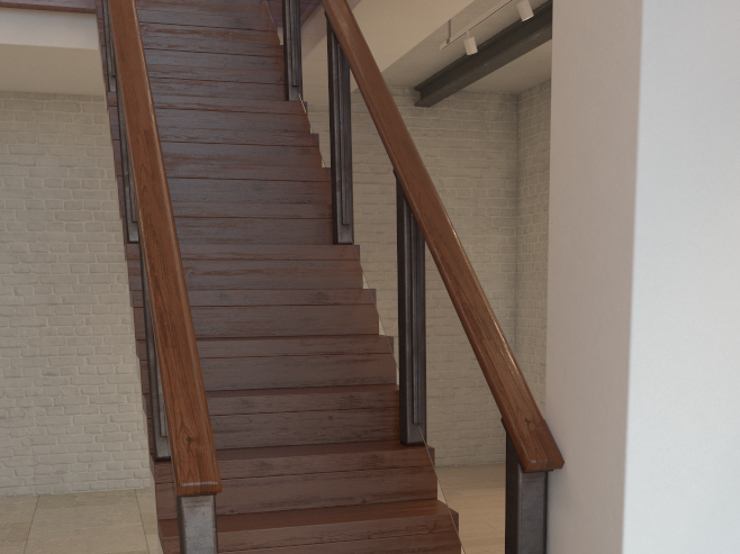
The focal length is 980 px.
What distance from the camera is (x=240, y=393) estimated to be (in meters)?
3.69

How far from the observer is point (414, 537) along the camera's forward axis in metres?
3.23

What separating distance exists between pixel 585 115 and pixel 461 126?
5.93 metres

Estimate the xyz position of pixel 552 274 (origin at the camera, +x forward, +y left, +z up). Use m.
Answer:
(2.63, -0.48, 0.01)

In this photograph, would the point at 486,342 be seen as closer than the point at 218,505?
Yes

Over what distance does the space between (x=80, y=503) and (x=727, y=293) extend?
5810 millimetres

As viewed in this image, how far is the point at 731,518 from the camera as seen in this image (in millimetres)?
2297

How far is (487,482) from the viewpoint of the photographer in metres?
2.89

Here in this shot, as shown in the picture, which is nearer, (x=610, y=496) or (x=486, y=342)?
(x=610, y=496)

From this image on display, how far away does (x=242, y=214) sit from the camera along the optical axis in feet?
15.1

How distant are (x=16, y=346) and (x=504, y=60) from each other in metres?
3.98

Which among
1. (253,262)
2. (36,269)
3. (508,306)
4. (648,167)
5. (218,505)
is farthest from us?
(508,306)

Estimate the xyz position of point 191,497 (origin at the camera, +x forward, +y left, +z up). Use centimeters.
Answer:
(236, 44, -53)

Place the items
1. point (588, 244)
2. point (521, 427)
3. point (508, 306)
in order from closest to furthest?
point (588, 244)
point (521, 427)
point (508, 306)

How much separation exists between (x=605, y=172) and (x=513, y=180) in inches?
242

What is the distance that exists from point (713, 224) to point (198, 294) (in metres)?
2.31

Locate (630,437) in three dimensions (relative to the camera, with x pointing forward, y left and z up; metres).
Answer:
(2.22, -0.60, -0.36)

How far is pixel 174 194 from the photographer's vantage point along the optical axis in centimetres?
479

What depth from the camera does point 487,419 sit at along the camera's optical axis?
290 centimetres

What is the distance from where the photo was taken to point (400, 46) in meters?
6.18

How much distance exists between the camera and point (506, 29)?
648cm

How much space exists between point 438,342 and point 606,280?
1.07 m

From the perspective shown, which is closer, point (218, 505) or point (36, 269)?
point (218, 505)
